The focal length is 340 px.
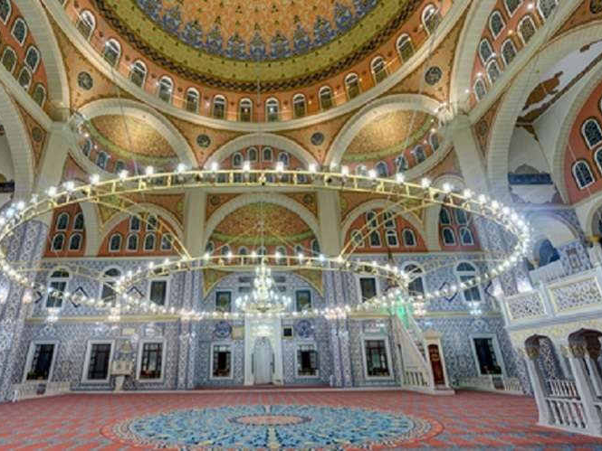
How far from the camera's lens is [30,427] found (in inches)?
197

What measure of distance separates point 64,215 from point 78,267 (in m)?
2.54

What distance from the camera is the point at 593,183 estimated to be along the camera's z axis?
10.3 m

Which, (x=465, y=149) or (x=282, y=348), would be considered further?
(x=282, y=348)

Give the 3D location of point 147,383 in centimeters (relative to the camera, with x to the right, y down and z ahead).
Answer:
(-587, 602, 1247)

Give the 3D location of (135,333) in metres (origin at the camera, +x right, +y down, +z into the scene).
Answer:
(-6.69, 4.33, 13.18)

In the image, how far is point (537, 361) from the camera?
5.51 meters

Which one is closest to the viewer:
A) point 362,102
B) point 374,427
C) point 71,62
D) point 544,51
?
point 374,427

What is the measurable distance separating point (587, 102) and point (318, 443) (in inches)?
464

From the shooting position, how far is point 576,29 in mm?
7896

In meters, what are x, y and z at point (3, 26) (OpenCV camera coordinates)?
(-8.04, -5.37, 8.59)

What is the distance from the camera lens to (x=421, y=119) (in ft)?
46.1

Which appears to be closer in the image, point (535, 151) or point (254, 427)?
point (254, 427)

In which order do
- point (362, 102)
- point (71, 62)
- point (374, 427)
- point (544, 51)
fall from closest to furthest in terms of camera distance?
point (374, 427)
point (544, 51)
point (71, 62)
point (362, 102)

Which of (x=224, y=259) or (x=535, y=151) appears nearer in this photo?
(x=535, y=151)

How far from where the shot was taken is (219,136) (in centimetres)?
1468

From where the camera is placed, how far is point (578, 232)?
35.6 feet

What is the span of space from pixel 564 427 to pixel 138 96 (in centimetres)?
1480

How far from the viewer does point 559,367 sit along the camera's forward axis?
30.2 ft

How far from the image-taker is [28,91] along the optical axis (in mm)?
9329

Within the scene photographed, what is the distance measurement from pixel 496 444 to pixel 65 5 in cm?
1486

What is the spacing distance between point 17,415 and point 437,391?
1027 centimetres

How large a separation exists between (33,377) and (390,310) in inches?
562
